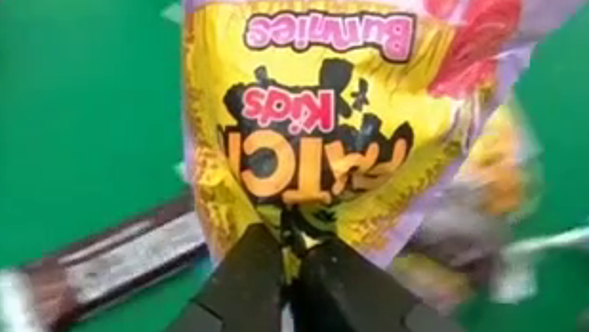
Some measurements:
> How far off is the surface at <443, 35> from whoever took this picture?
4.2 inches
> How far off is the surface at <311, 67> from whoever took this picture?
3.9 inches
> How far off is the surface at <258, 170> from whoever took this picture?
3.9 inches
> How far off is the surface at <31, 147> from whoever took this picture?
9.7 inches
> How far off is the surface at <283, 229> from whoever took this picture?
4.0 inches
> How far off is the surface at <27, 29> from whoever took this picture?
11.5 inches
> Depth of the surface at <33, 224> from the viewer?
8.9 inches
